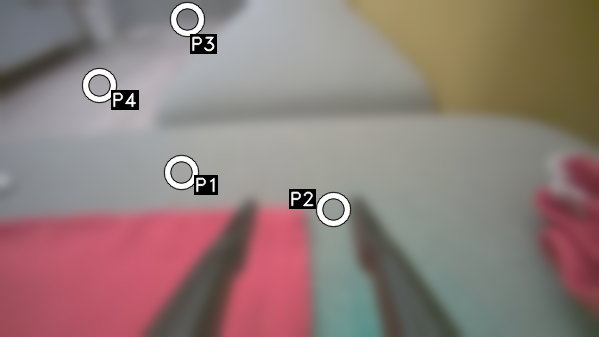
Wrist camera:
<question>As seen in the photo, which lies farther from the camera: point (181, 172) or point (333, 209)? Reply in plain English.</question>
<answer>Point (181, 172) lies farther out.</answer>
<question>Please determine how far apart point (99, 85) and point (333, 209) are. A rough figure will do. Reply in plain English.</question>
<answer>Roughly 77 inches in a straight line.</answer>
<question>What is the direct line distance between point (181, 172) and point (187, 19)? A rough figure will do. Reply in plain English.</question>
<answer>Best guess: 144 inches.</answer>
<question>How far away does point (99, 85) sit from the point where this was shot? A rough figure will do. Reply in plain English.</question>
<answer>Point (99, 85) sits about 57 inches away.</answer>
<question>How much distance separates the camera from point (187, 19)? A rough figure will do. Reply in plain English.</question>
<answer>About 113 inches from the camera.</answer>
